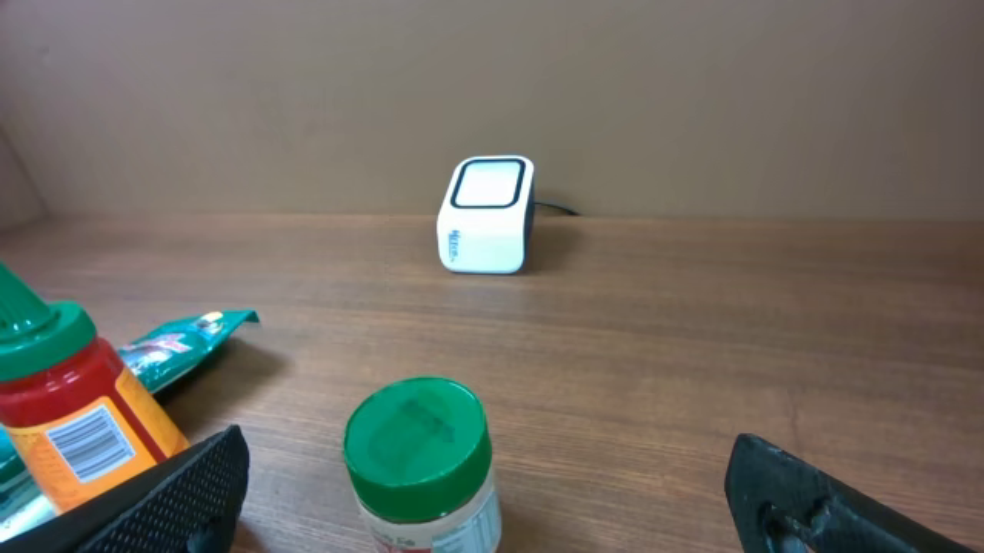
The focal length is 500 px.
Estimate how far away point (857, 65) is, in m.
0.478
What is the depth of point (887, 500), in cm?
26.0
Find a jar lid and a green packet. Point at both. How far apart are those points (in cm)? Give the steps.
Jar lid: pixel (418, 444), depth ≈ 21.5 cm
Green packet: pixel (169, 352), depth ≈ 37.1 cm
Gap across the image ≈ 20.9 cm
Depth gap = 37.1 - 21.5 = 15.6 cm
Total distance = √(gap across the image² + depth gap²) = √(20.9² + 15.6²) = 26.1 cm
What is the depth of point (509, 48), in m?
0.554
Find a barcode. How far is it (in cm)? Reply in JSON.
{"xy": [89, 443], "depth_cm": 25.0}
